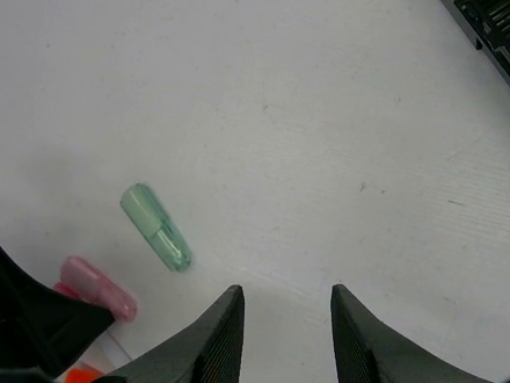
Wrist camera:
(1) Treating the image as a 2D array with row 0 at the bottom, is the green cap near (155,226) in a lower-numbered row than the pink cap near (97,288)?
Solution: No.
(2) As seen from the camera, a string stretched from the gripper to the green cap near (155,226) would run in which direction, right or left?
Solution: Left.
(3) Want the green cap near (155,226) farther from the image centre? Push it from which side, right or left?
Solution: Right.
